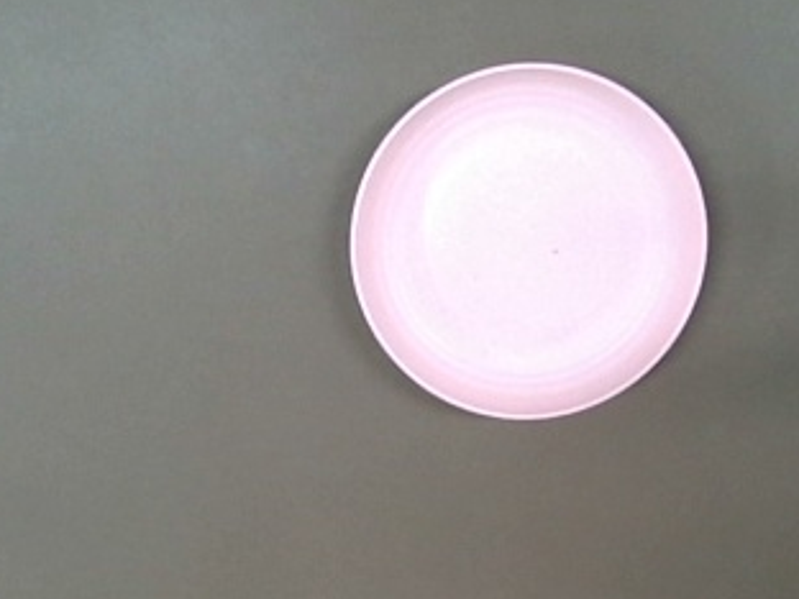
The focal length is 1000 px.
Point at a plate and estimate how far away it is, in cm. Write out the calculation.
Position in the image: (531, 200)
Edges: (352, 241), (705, 241)
Size in pixels = 705 - 352 = 353 px
Real size ≈ 19.8 cm
Depth = focal length · real size / size in pixels = 1000 · 19.8 / 353 = 56.1 cm
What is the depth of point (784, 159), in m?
0.559
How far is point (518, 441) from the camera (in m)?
0.612
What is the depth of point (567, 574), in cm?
63.5
